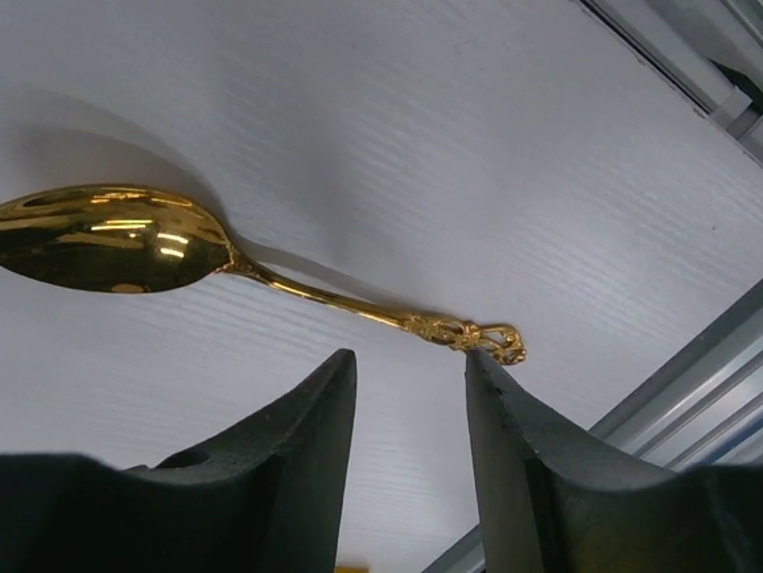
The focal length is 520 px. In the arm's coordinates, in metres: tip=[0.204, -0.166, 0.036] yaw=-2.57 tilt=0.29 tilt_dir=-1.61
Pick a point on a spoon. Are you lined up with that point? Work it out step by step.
Spoon: at (115, 239)
Where the gripper would land: (395, 296)
Offset right in the picture ≈ -0.074 m
Offset up in the picture ≈ 0.035 m
Picture right, in the arm's axes = (cos(yaw), sin(yaw)) = (cos(-2.57), sin(-2.57)) = (-0.841, -0.541)
Picture up, in the arm's axes = (-sin(yaw), cos(yaw)) = (0.541, -0.841)
Move = offset right · picture right + offset up · picture up = -0.074 · (-0.841, -0.541) + 0.035 · (0.541, -0.841) = (0.081, 0.011) m
Goal = tip + move = (0.204, -0.166) + (0.081, 0.011) = (0.285, -0.155) m
Distance to move = √(0.081² + 0.011²) = 0.082 m
Lined up (within 0.02 m)? 0.082 ≥ 0.02, so no
